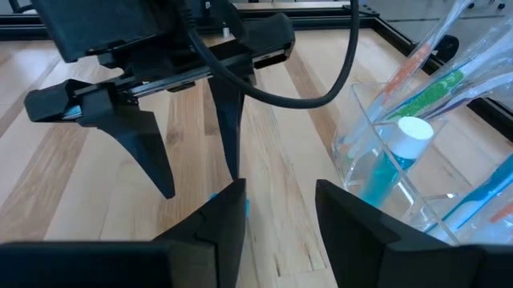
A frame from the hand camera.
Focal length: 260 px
<question>hmm, the white cap at (414, 132)... left of my hand or right?</question>
<answer>right</answer>
<question>What's the distance to the white cap at (414, 132) from the camera position?</question>
<answer>around 16.9 centimetres</answer>
<question>What's the end-effector-frame vertical offset between the gripper's line and the white cap at (414, 132)?</question>
<answer>up: 0.4 centimetres</answer>
